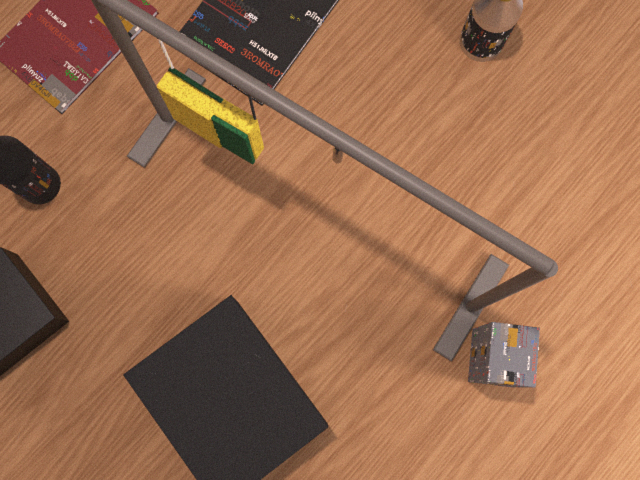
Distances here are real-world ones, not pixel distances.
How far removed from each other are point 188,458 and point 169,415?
0.191ft

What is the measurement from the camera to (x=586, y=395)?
1.11 metres

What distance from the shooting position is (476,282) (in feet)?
3.70

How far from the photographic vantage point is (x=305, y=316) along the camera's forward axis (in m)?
1.13

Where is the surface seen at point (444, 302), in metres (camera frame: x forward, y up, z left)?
(1.136, -0.088, -0.176)

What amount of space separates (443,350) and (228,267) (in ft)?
1.06

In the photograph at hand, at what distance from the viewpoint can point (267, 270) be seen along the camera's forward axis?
114.3cm

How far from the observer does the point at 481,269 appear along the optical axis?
1136mm

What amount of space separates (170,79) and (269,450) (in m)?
0.47

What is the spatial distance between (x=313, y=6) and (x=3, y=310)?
0.62 metres

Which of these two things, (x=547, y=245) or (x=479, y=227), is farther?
(x=547, y=245)

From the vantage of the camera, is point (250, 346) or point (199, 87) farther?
point (250, 346)

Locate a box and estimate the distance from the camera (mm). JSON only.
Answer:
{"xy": [504, 355], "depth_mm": 993}

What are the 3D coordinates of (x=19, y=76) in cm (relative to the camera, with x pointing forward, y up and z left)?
(118.1, 24.1, 44.3)

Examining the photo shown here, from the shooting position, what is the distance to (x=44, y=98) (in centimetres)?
117.5

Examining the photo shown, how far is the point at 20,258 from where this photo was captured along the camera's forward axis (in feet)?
3.74

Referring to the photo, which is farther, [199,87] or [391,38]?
[391,38]

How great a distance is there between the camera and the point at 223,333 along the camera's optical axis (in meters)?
1.03
